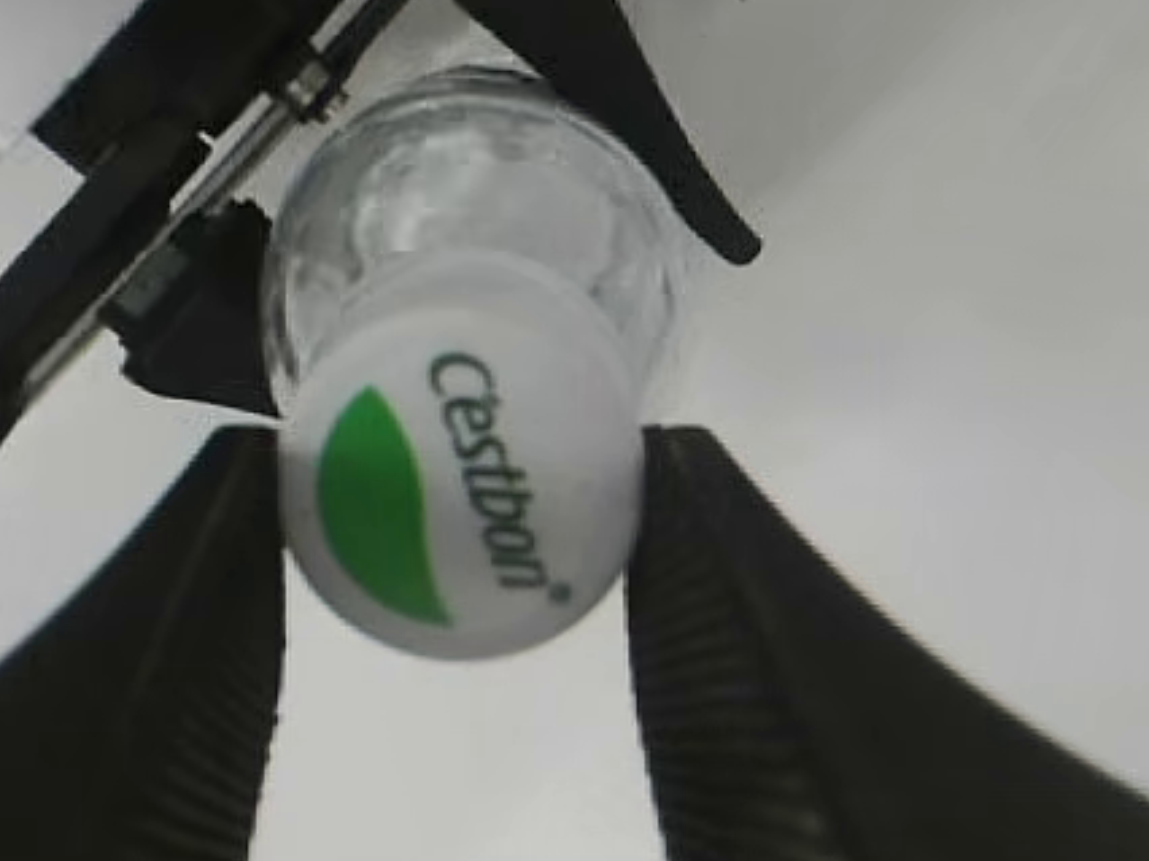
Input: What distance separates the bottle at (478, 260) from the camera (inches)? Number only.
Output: 4.5
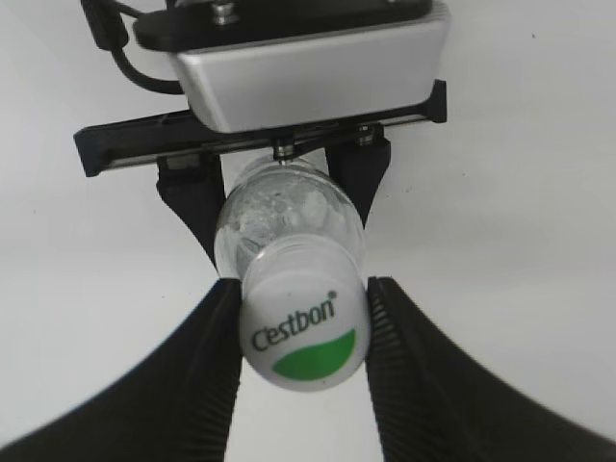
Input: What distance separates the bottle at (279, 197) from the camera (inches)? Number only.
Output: 6.4
